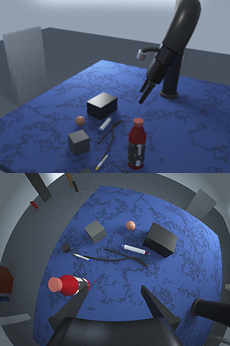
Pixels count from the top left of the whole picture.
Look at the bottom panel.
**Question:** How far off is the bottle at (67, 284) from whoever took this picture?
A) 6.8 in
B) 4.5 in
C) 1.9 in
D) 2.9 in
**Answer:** A

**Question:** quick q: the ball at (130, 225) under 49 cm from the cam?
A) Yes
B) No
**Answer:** A

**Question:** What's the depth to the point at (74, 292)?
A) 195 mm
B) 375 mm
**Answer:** A

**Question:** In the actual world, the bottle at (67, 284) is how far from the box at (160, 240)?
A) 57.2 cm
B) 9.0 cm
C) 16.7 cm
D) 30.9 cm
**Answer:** D

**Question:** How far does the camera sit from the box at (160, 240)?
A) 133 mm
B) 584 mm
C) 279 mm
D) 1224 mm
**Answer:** C

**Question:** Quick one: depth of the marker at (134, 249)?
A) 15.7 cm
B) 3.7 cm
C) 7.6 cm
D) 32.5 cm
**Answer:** D

